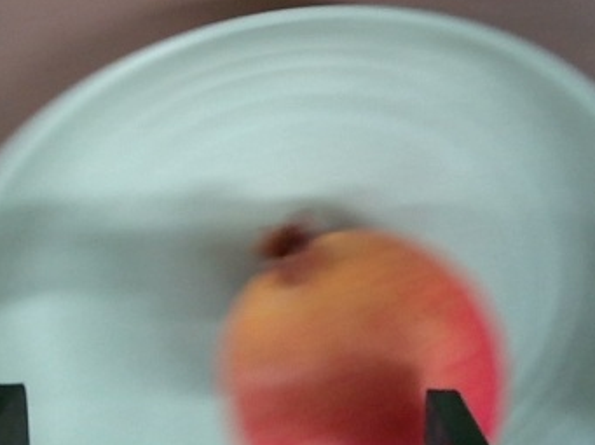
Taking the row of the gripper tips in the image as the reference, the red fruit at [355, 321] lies above it.
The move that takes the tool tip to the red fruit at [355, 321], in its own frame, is 3.0 centimetres to the right, 2.0 centimetres up and 0.2 centimetres forward.
